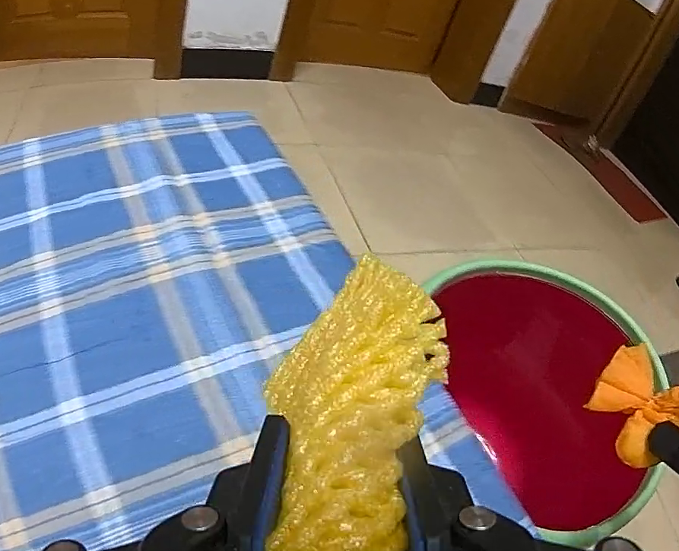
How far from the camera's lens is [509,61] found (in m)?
1.967

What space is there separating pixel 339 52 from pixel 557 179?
3.619 ft

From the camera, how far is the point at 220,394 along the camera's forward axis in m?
0.214

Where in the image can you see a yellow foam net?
(352, 428)

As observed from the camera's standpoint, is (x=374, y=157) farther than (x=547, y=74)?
No

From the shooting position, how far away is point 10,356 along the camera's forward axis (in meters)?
0.193

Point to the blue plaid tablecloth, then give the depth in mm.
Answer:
(86, 264), 244 mm

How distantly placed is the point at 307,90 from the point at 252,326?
5.397ft

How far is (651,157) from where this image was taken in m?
2.157

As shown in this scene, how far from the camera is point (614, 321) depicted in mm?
360

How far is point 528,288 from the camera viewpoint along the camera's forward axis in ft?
1.287

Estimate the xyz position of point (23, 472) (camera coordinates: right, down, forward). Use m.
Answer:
(-0.141, 0.084, 0.158)

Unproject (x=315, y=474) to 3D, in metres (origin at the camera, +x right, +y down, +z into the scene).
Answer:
(-0.005, 0.042, 0.092)

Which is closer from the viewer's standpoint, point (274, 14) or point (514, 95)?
point (274, 14)

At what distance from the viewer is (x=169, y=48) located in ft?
4.814

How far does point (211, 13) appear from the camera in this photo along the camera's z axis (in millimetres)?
1426

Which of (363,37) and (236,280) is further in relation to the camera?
(363,37)

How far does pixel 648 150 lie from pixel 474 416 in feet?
8.083

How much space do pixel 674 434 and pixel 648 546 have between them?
0.927 metres
